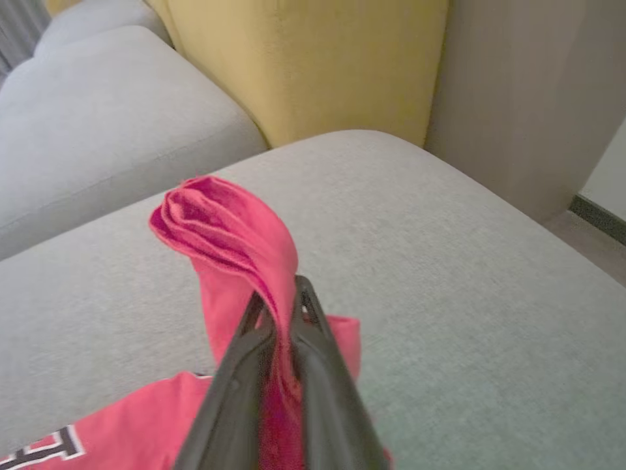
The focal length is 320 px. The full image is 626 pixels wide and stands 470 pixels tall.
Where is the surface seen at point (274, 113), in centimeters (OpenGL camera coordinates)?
(-6.6, 20.3, -55.1)

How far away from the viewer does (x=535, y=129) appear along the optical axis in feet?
1.680

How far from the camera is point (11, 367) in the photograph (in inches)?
8.30

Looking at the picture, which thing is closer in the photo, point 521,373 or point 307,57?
point 521,373

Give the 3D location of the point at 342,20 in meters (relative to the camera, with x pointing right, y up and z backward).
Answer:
(0.038, 0.287, -0.455)

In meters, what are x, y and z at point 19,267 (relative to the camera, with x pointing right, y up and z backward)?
(-0.309, -0.033, -0.302)

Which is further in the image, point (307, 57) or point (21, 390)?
point (307, 57)

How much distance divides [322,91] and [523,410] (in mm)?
467

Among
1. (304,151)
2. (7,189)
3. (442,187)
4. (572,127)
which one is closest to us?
(442,187)

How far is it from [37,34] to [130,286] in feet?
11.603

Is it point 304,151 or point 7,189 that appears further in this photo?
point 7,189

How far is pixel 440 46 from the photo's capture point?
564 mm

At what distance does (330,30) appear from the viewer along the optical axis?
45.8 cm

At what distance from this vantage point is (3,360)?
216 mm

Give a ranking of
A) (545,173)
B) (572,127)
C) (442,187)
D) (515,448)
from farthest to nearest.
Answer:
(545,173)
(572,127)
(442,187)
(515,448)

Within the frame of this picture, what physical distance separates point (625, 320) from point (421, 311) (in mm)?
133

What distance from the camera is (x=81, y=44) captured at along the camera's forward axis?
3.347 feet

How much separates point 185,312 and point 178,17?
118.8 cm

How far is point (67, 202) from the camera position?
464 mm

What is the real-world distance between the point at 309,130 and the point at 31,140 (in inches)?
20.11

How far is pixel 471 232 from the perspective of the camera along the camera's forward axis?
0.289 m

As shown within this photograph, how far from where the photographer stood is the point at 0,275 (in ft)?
0.972

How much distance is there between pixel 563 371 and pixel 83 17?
2.212 meters
